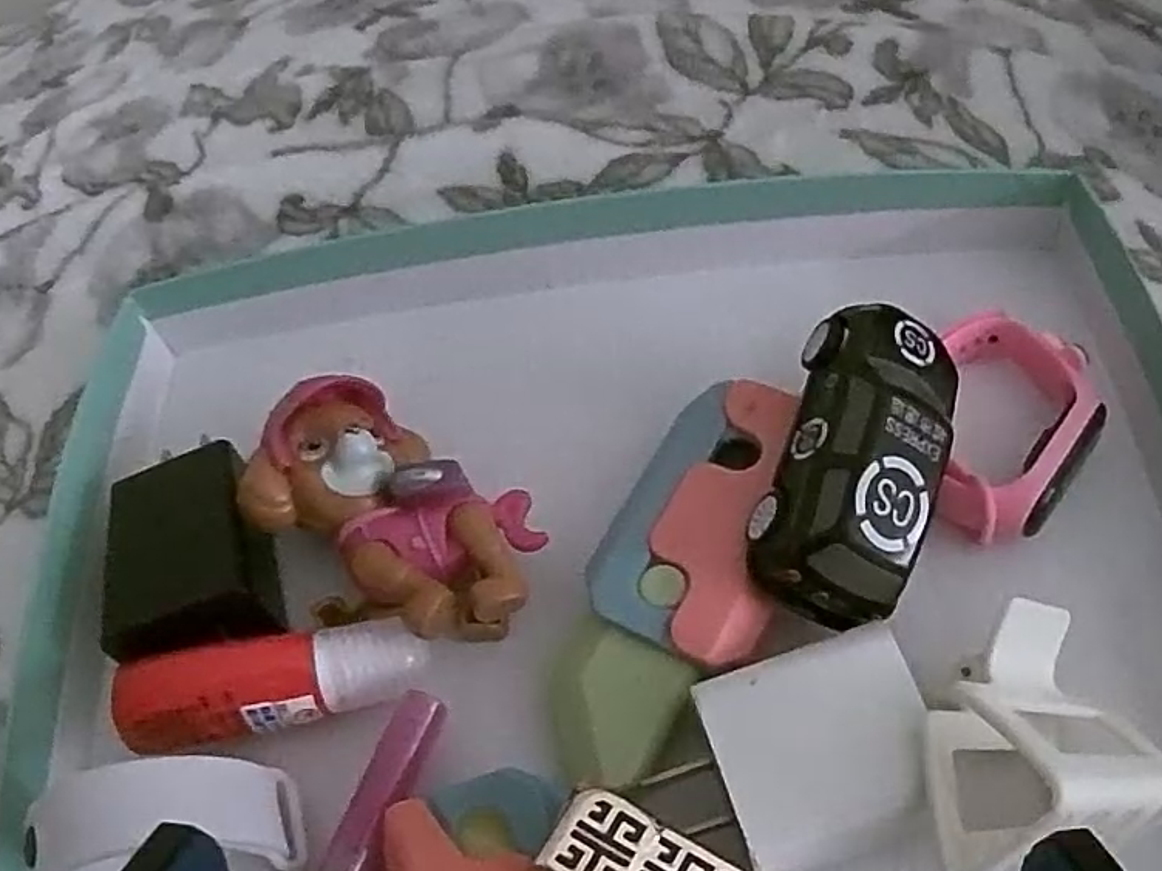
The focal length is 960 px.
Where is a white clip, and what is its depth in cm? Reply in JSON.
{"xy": [1040, 780], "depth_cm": 15.2}
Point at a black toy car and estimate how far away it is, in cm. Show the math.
Location: (858, 464)
Endpoints: (785, 444), (936, 490)
Span in the image = sqrt((936 - 785)^2 + (490 - 444)^2) = 158 px
Real span ≈ 3.3 cm
Depth = focal length * real span / span in the image = 960 * 3.3 / 158 = 20.1 cm
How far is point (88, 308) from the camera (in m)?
0.306
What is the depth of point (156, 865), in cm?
9.2
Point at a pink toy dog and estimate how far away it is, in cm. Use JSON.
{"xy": [391, 510], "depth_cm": 21.3}
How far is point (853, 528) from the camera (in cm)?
17.9
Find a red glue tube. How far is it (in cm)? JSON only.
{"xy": [252, 687], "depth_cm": 19.7}
